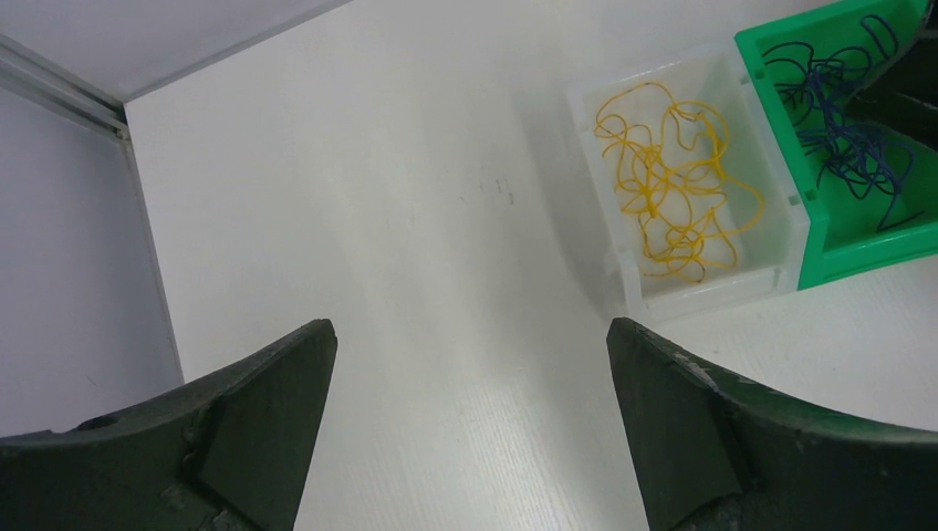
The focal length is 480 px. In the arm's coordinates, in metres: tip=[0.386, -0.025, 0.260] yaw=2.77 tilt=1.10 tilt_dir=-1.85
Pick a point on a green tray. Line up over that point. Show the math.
Green tray: pixel (848, 249)
Going straight down, the gripper lands at: (528, 351)
Offset right in the picture ~ 0.224 m
Offset up in the picture ~ 0.065 m
Picture right, in the arm's axes = (cos(yaw), sin(yaw)) = (cos(2.77), sin(2.77)) = (-0.932, 0.363)
Picture up, in the arm's axes = (-sin(yaw), cos(yaw)) = (-0.363, -0.932)
Move = offset right * picture right + offset up * picture up = 0.224 * (-0.932, 0.363) + 0.065 * (-0.363, -0.932) = (-0.232, 0.021) m
New position = tip + move = (0.386, -0.025) + (-0.232, 0.021) = (0.154, -0.004) m
Distance to move = sqrt((-0.232)**2 + 0.021**2) = 0.233 m
Lined up to begin with (within 0.02 m)? 0.233 >= 0.02, so no
